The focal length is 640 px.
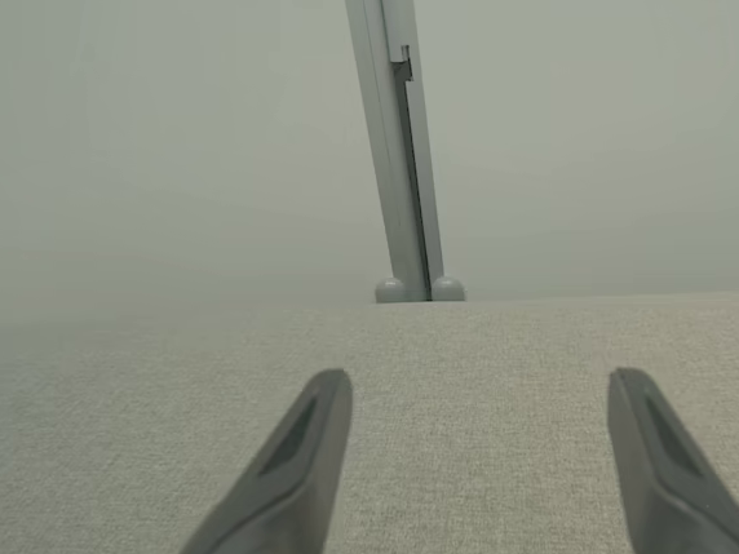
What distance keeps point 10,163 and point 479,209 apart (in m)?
0.577

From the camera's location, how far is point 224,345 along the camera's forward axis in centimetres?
43.8

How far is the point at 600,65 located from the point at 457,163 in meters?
0.182

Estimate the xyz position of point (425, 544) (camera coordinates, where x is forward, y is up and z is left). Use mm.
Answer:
(245, -106, -22)

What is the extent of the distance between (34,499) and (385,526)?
0.169m

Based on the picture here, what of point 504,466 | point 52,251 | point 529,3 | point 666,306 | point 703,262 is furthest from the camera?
point 52,251

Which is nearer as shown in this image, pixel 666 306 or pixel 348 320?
pixel 666 306

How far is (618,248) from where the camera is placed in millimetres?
720

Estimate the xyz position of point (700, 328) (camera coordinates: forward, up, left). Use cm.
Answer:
(36.6, -3.1, -20.3)

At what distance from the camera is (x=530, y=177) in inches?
27.97

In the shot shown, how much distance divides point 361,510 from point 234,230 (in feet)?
1.988

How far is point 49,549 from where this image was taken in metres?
0.278

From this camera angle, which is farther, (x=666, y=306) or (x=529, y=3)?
(x=529, y=3)

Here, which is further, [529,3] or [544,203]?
[544,203]

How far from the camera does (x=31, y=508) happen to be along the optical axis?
306 mm

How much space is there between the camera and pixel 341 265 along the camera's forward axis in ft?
2.691

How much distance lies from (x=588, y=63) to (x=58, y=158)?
630 mm

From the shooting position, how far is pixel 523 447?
0.287 metres

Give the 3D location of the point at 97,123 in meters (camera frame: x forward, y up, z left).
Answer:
(0.810, 0.177, 0.312)

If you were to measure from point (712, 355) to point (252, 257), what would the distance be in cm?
61.3

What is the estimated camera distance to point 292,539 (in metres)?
0.078

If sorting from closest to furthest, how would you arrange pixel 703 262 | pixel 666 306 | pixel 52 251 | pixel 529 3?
pixel 666 306 < pixel 529 3 < pixel 703 262 < pixel 52 251

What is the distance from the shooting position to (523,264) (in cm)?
75.7
